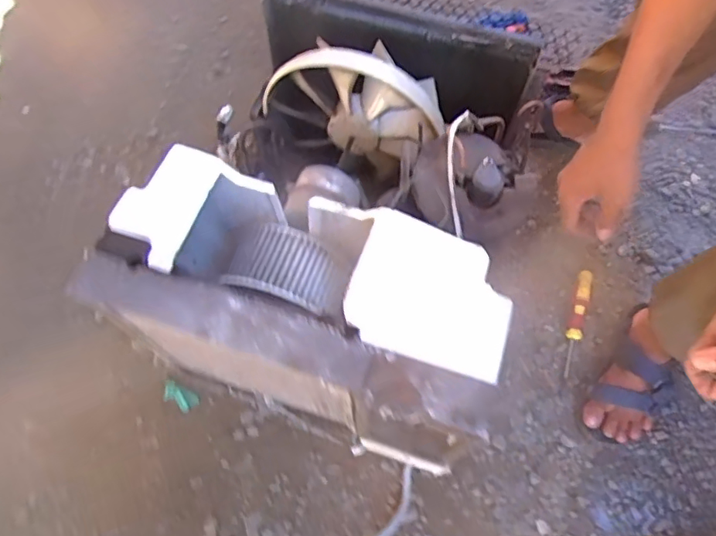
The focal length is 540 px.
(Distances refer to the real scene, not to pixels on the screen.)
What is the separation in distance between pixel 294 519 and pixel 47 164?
79.2 cm

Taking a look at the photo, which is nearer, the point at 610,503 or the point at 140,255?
the point at 140,255

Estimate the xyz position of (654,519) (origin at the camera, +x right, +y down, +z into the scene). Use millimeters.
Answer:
(421, 357, 764)

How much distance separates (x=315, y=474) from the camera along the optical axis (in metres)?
0.786

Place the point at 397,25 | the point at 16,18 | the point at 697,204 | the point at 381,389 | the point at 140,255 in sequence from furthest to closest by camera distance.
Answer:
the point at 16,18 → the point at 697,204 → the point at 397,25 → the point at 140,255 → the point at 381,389

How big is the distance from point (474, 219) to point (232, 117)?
0.552 metres

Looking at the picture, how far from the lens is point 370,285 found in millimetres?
569

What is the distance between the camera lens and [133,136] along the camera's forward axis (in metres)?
1.061

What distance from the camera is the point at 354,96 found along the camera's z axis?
78.6cm

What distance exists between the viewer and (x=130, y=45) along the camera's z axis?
1.132 m

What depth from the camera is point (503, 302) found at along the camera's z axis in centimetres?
55.1

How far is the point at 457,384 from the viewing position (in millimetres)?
513

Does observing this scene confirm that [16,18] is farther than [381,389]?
Yes

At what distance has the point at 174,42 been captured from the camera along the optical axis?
1150 mm

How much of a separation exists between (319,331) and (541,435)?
1.506ft

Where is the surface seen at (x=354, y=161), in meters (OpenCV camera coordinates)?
(-0.006, -0.182, 0.923)

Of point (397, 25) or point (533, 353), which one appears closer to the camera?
point (397, 25)

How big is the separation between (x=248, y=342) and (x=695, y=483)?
69.8cm

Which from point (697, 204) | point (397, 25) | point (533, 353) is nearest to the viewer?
point (397, 25)

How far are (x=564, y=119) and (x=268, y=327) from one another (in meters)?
0.714

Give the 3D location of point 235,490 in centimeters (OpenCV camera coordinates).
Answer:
(-17.7, 32.1, 77.8)

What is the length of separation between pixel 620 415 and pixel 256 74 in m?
0.922

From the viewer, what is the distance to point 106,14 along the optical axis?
1.169 metres
